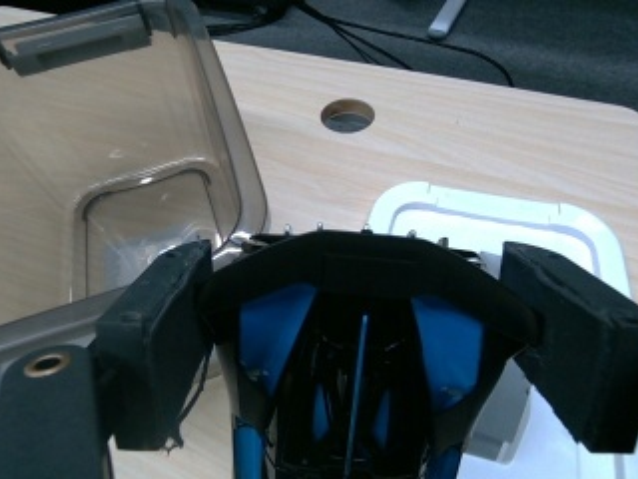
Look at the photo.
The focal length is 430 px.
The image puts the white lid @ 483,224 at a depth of 31 cm.
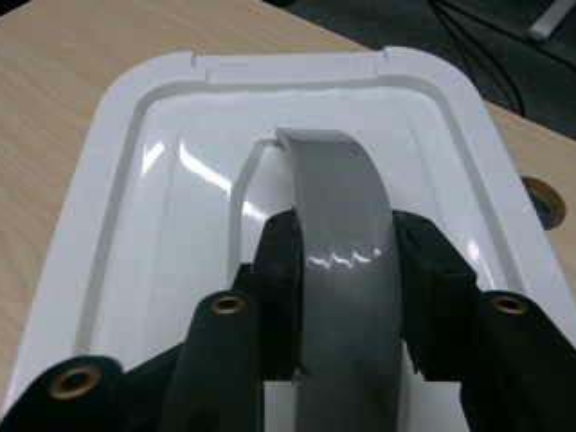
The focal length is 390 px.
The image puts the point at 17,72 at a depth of 39 cm.
